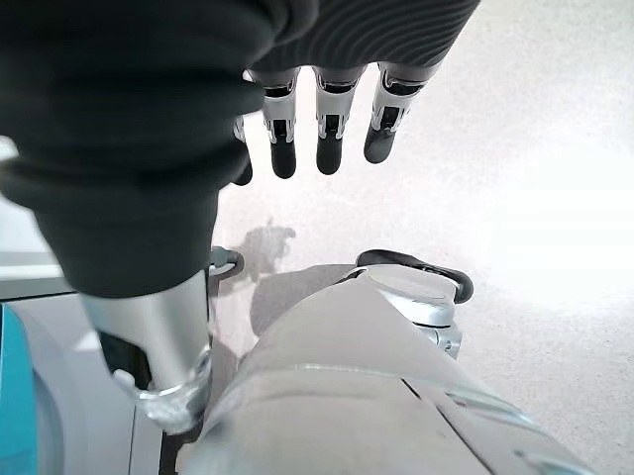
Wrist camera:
**Is it point x=383, y=256 or point x=307, y=108 that's farther from the camera?**
point x=307, y=108

**Camera distance of point x=131, y=414? Roughly is fine.**
approximately 545 mm

**Ranking point x=478, y=17 and point x=133, y=53 by distance from the camera, which comes out farther?**
point x=478, y=17

**What's the camera depth reading for point x=117, y=47? Roughly is fine.**
approximately 41 mm

**Range to point x=58, y=297? Roughly is fine.**
approximately 420 mm

**What distance separates point x=478, y=17 from point x=133, y=53? Roughly is fine.**
approximately 781 mm

